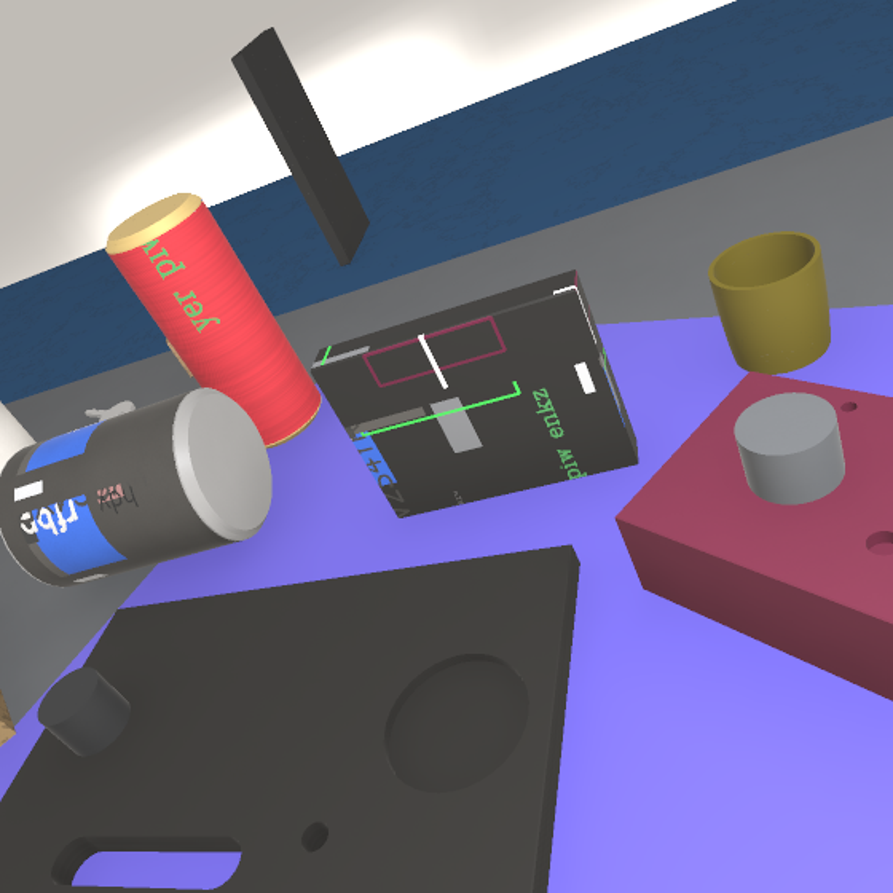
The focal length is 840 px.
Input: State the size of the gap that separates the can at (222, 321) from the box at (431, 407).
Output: About 11 cm
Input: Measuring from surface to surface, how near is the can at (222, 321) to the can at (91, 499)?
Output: About 2 cm
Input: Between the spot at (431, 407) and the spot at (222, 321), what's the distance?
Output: About 15 cm
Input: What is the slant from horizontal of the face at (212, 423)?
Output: About 90°
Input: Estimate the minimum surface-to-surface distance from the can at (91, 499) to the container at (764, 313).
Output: About 22 cm
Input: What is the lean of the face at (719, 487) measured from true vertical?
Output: About 90°
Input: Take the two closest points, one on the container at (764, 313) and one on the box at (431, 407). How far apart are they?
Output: About 5 cm
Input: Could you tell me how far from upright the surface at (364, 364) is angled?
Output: About 1°
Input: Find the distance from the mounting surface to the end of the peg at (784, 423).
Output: About 2 cm
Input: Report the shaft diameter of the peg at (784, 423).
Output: About 3 cm
